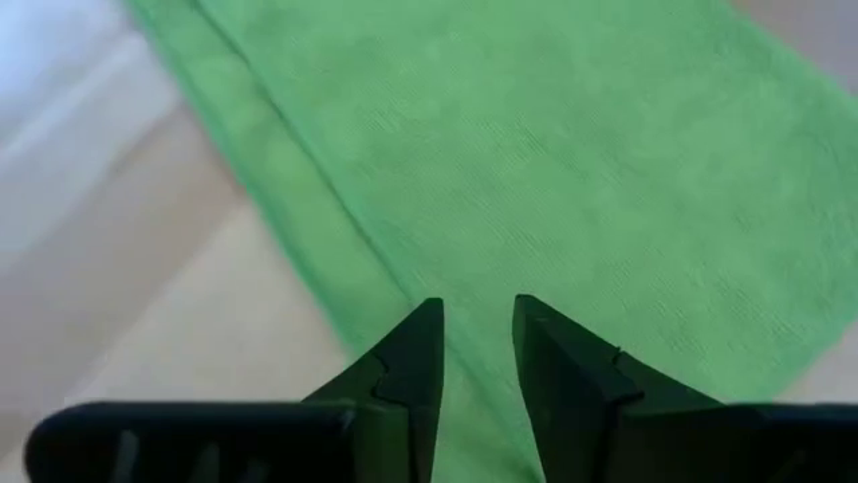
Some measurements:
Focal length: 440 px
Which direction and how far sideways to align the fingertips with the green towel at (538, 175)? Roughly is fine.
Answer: 0.03 m to the right.
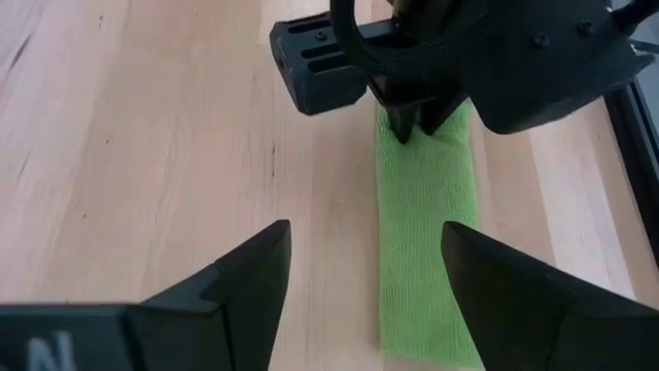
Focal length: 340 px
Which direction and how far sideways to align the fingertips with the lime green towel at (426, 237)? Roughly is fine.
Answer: 0.05 m to the right.
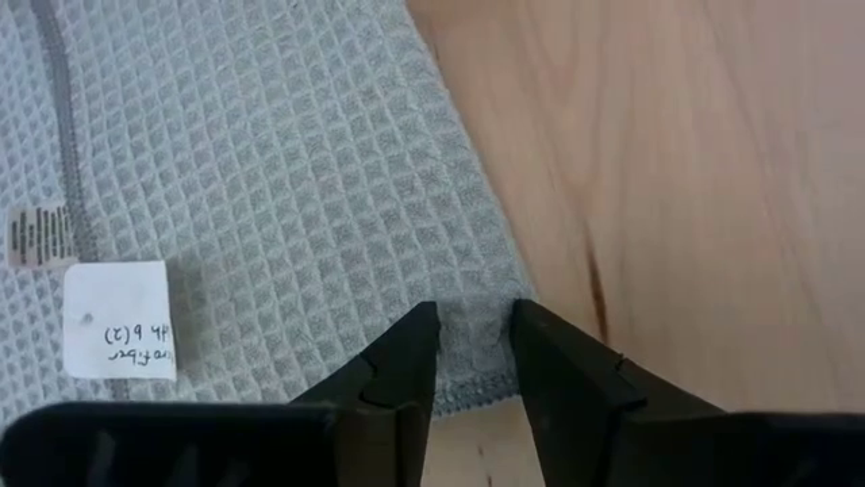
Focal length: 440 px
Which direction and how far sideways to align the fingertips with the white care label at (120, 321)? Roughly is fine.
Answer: 0.10 m to the left.
